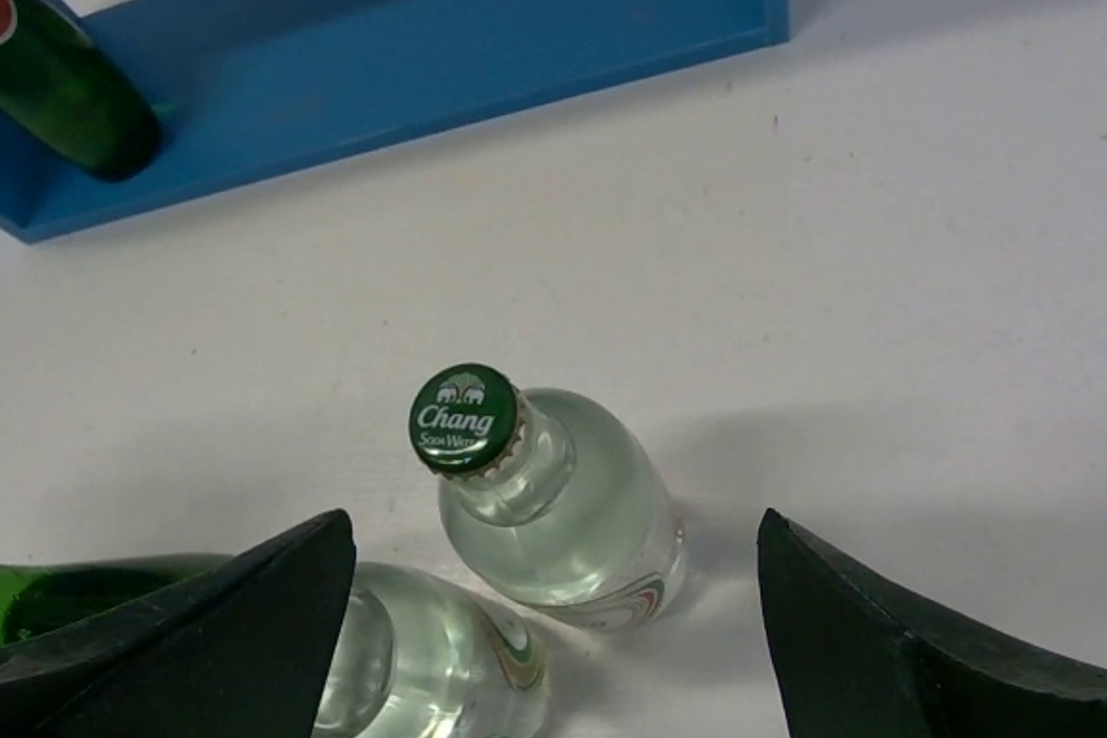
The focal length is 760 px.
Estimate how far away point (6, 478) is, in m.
0.438
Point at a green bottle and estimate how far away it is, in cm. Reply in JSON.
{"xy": [16, 48], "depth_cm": 40.4}
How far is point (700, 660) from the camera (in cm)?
30.0
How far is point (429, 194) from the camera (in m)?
0.424
